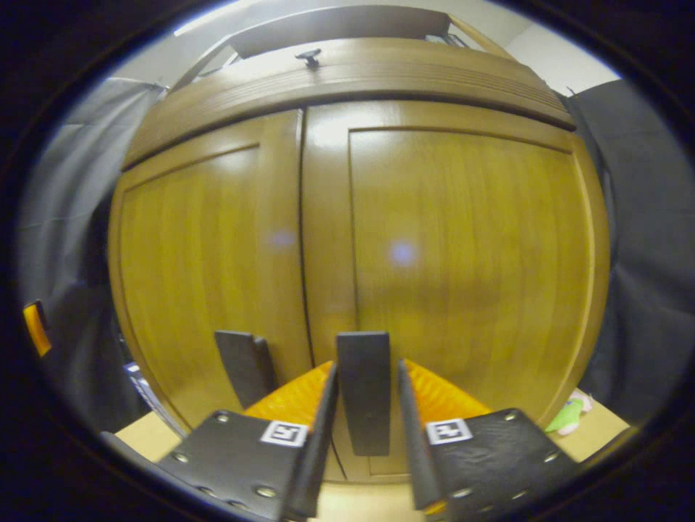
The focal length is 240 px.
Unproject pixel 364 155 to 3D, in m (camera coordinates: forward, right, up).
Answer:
(0.111, 0.008, 0.064)

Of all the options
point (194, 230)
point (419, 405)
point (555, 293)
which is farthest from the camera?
point (194, 230)

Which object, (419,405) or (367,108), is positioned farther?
(367,108)

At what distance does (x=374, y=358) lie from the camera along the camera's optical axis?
0.335ft

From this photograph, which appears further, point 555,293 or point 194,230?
point 194,230

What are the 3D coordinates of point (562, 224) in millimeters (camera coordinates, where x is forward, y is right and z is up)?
(96, 136, 28)

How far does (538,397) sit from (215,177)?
304mm

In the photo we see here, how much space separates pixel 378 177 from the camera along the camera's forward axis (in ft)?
0.363

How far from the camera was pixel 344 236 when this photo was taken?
0.114 m

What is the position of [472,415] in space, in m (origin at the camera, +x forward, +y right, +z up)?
(0.060, 0.047, -0.069)

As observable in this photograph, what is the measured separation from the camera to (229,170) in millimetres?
122

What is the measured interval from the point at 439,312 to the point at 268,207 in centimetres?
11.3

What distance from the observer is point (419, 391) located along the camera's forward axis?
87 millimetres

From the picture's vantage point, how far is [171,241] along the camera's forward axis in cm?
13.1

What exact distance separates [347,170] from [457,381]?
0.512ft

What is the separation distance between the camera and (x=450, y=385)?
0.087 m

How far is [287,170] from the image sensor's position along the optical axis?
4.61 inches

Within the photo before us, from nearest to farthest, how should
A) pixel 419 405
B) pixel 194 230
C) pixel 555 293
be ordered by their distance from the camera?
pixel 419 405 → pixel 555 293 → pixel 194 230

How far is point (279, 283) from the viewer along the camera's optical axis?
122mm

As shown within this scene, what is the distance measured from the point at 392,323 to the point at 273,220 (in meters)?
0.090

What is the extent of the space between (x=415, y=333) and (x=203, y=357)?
0.155 meters

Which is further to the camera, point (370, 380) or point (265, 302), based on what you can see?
point (265, 302)

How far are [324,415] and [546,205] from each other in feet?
0.574
